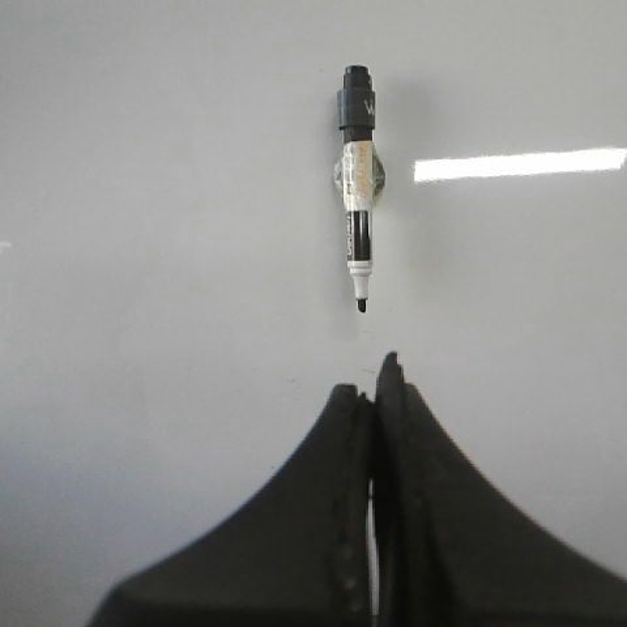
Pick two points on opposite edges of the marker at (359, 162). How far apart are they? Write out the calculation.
True size ≈ 13.4 cm
Endpoints: (359, 65), (359, 310)
Size in pixels = 310 - 65 = 245 px
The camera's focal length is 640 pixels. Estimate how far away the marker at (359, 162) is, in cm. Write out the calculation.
Depth = focal length × true size / size in pixels = 640 × 13.4 / 245 = 35.0 cm
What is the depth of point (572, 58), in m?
0.369
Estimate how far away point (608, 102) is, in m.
0.372
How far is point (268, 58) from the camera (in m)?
0.369
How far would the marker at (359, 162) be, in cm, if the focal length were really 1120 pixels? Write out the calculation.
Depth = focal length × true size / size in pixels = 1120 × 13.4 / 245 = 61.3 cm
